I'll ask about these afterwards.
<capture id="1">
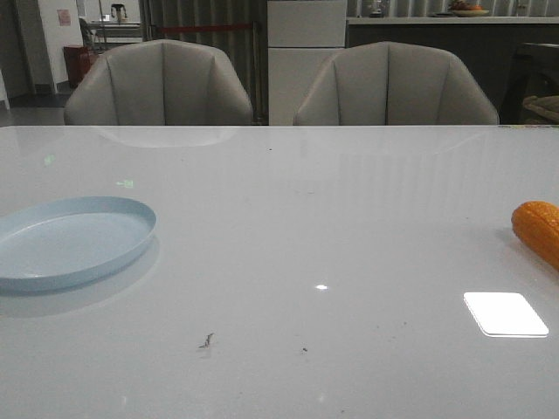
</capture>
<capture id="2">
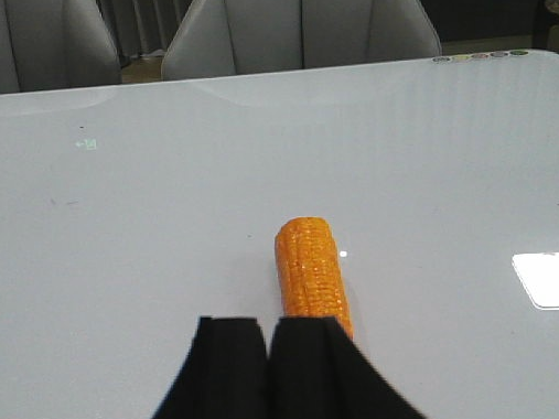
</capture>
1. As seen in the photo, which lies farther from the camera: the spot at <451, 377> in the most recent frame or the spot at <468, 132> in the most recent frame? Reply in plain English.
Of the pair the spot at <451, 377> in the most recent frame and the spot at <468, 132> in the most recent frame, the one farther out is the spot at <468, 132> in the most recent frame.
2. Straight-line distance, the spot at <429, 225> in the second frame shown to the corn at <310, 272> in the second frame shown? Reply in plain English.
The distance separating the spot at <429, 225> in the second frame shown and the corn at <310, 272> in the second frame shown is roughly 154 mm.
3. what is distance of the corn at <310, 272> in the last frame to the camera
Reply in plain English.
The camera depth at the corn at <310, 272> in the last frame is 341 mm.
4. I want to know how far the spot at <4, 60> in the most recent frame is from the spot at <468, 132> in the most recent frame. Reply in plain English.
Measured in 3D, the distance from the spot at <4, 60> in the most recent frame to the spot at <468, 132> in the most recent frame is 998 mm.
